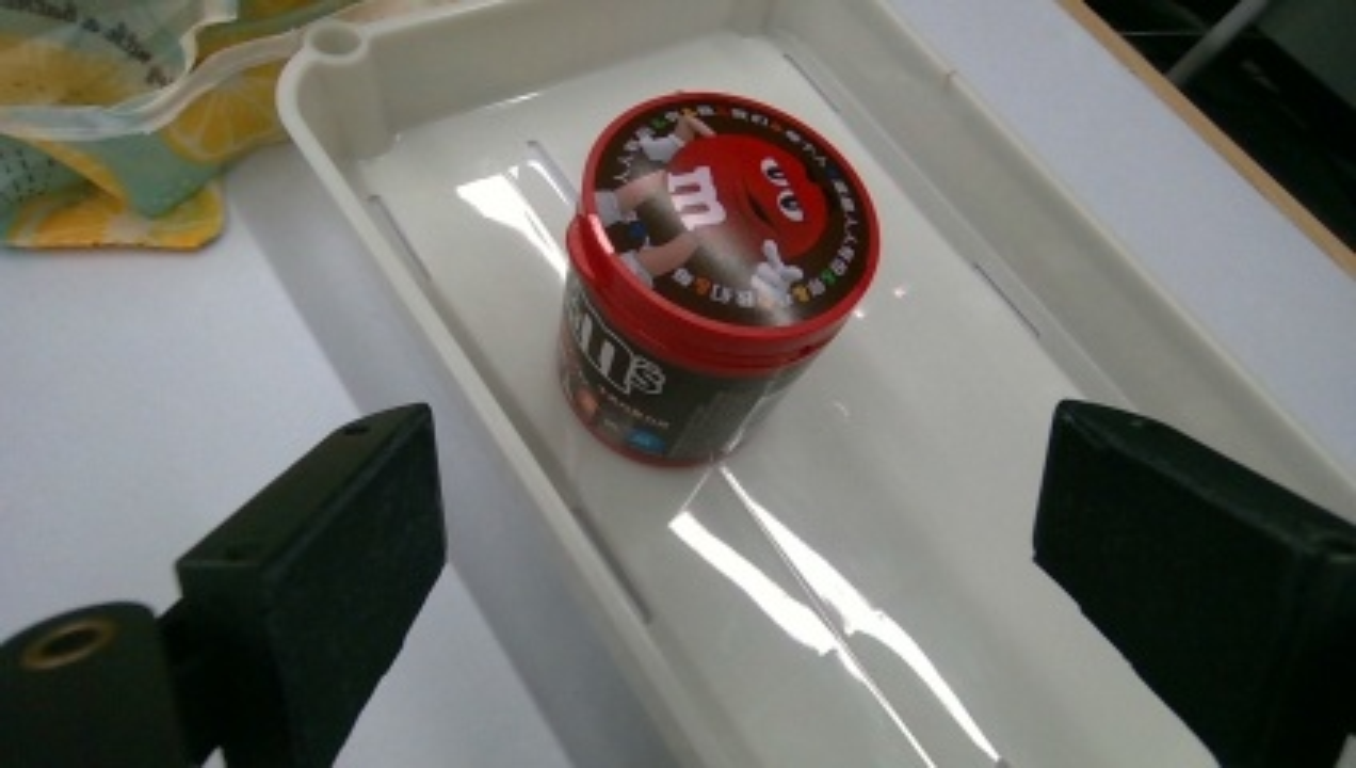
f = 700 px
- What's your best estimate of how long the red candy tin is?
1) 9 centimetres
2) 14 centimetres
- 1
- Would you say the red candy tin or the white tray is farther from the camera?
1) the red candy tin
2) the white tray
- 2
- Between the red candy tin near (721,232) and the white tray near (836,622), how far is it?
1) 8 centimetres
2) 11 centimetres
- 2
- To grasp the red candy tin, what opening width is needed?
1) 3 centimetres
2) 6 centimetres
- 2
